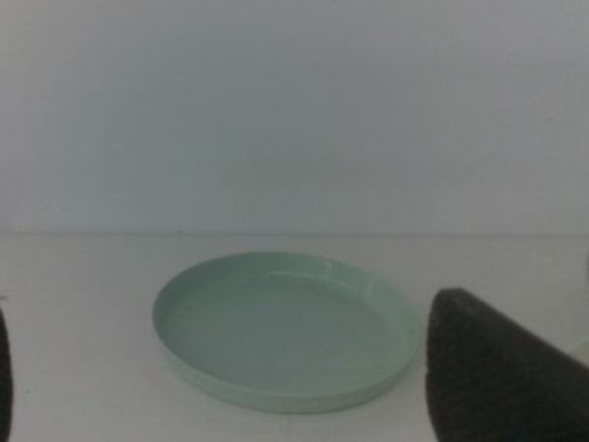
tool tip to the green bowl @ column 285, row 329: 39.5 cm.
